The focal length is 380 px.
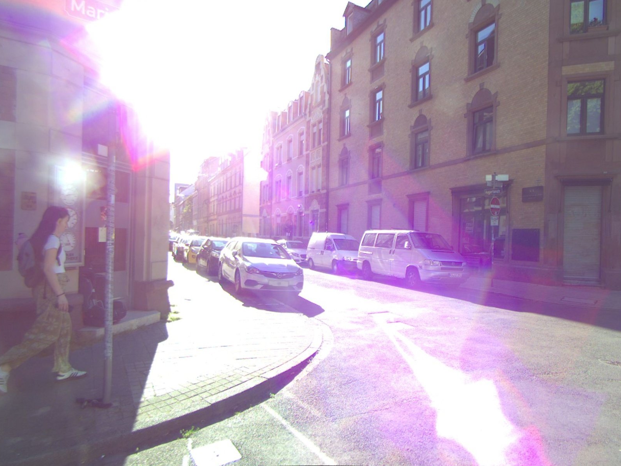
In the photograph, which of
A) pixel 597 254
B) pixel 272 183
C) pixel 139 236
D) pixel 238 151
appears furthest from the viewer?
pixel 238 151

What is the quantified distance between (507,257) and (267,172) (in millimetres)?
30383

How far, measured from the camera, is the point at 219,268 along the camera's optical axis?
12.3 metres

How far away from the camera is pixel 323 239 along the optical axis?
18.7 metres

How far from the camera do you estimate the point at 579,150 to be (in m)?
12.4

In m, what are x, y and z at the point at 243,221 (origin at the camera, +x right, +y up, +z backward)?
(-9.04, 1.49, -52.27)

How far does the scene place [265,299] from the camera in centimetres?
918

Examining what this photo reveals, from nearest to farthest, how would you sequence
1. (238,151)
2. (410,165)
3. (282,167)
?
(410,165) → (282,167) → (238,151)

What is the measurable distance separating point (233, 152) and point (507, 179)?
49.6 m

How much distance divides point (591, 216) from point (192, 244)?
54.9ft

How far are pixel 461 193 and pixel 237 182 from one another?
1631 inches

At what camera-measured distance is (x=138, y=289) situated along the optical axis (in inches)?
254

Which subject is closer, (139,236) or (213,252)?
(139,236)

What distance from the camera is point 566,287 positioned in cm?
1163

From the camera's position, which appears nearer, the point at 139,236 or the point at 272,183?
the point at 139,236

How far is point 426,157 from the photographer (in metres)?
18.2

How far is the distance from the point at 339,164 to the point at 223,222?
129 feet

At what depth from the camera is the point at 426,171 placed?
18.3 meters

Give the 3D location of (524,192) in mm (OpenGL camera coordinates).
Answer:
(7629, 1388, -13399)

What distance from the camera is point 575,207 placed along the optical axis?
41.3 ft

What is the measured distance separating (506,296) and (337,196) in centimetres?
1711

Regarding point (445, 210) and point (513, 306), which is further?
point (445, 210)

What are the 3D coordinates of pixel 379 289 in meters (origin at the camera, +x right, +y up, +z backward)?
(2.00, -1.59, -11.12)
